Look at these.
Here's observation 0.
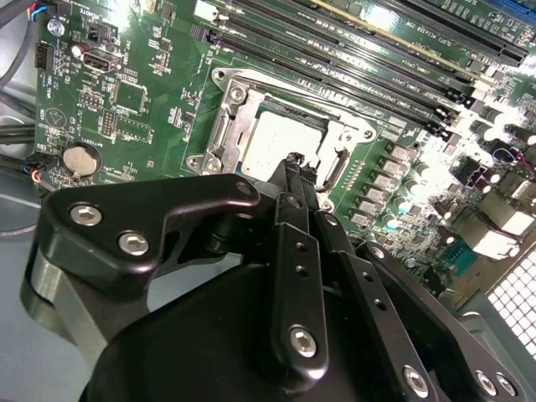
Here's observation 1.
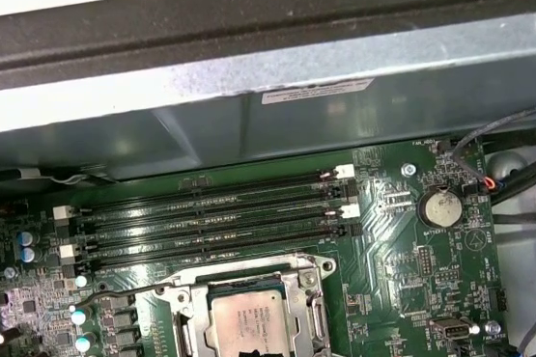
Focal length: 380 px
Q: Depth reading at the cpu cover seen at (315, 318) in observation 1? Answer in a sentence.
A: The scene depth at the cpu cover seen at (315, 318) in observation 1 is 0.207 meters.
